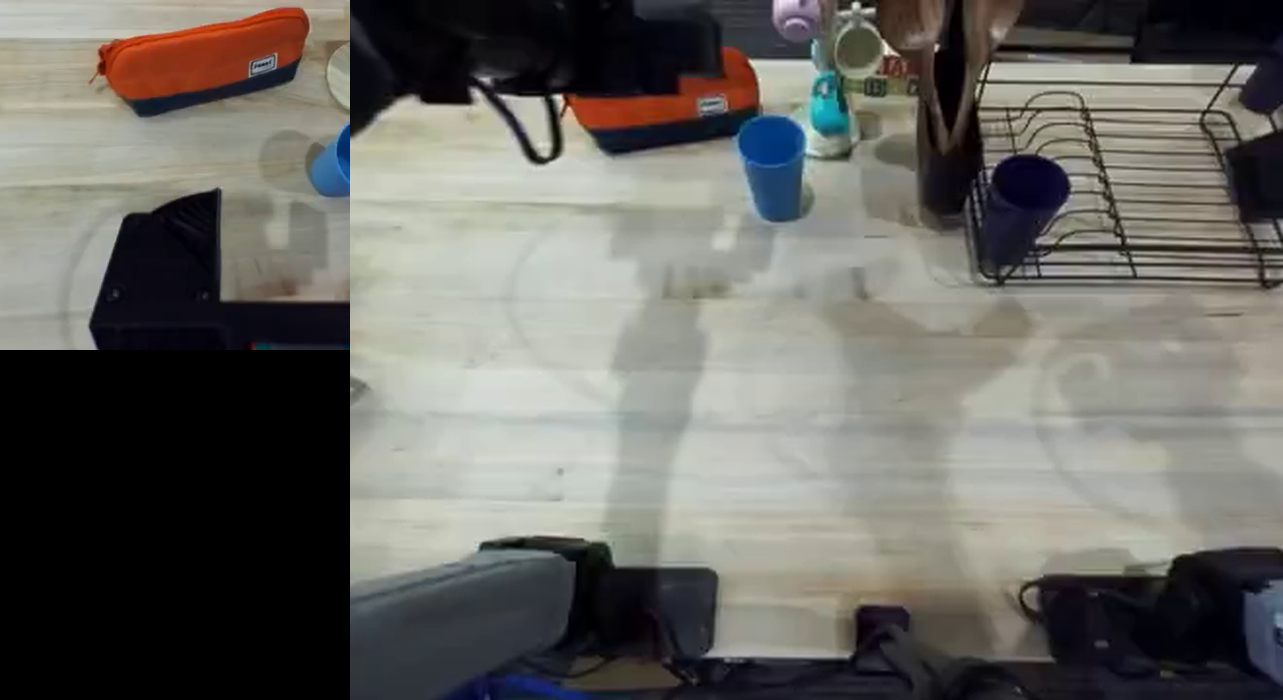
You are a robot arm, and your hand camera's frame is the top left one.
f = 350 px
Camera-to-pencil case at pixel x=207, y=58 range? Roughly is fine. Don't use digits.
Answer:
Three hundred sixty-nine millimetres
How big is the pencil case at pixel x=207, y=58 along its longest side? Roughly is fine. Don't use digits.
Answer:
Two hundred thirty-four millimetres
